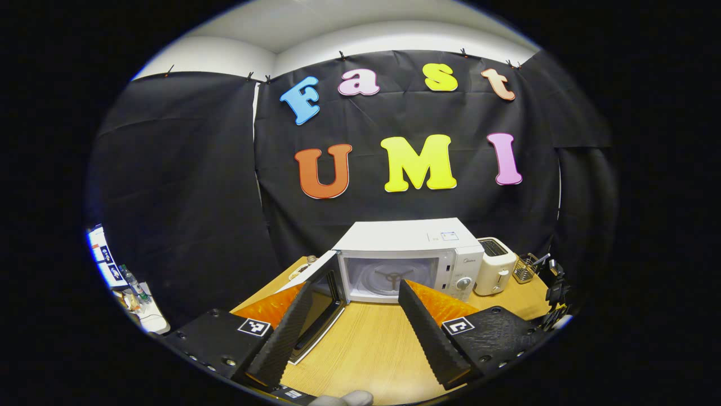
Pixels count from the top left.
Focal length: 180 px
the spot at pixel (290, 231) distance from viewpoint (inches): 36.3
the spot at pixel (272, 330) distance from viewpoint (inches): 2.6
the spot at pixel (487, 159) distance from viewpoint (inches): 26.5
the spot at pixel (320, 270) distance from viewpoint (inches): 14.9
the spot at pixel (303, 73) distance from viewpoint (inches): 30.4
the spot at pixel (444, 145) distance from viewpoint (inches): 28.9
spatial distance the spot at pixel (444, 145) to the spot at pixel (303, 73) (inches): 37.2
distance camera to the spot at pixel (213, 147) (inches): 25.5
